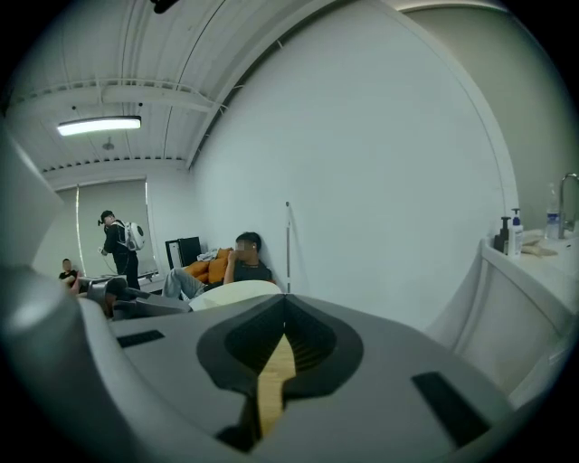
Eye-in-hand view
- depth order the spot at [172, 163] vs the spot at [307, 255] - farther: the spot at [172, 163]
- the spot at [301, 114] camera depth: 726 millimeters
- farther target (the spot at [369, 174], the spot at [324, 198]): the spot at [324, 198]
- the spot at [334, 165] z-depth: 660 millimeters
